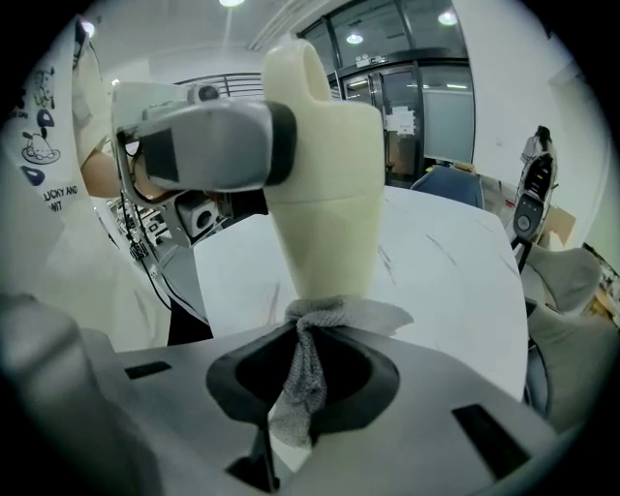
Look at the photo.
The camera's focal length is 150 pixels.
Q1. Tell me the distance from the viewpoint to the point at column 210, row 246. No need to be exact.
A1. That's 37cm.

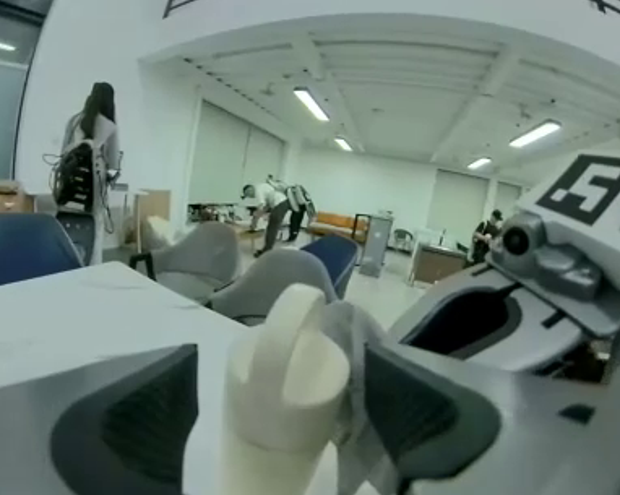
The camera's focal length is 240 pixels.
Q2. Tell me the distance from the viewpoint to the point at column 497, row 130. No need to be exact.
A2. That's 329cm.

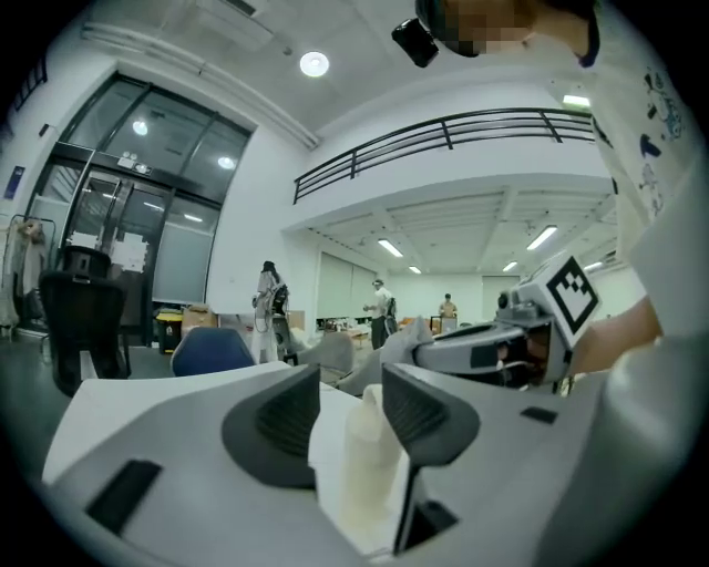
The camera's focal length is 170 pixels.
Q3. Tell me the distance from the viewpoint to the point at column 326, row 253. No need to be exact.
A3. That's 435cm.

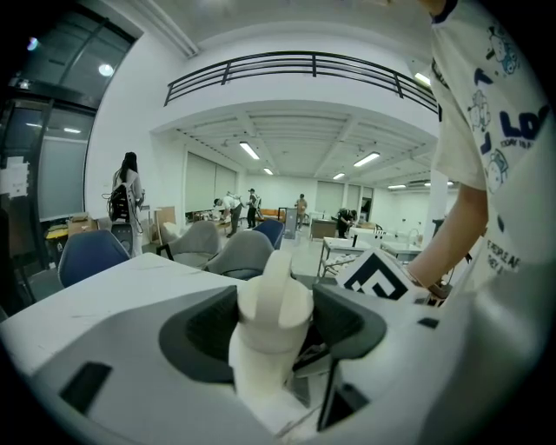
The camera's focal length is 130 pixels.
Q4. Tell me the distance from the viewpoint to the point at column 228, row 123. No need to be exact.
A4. That's 235cm.

